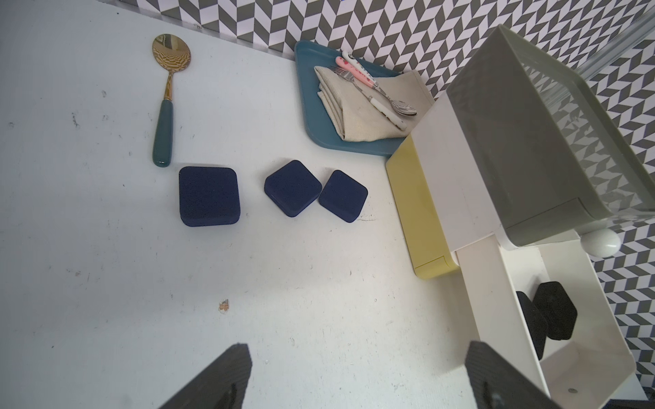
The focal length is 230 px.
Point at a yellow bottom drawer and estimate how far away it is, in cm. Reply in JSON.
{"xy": [418, 212], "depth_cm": 33.1}
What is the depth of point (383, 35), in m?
0.432
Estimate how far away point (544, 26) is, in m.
0.483
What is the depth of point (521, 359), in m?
0.225
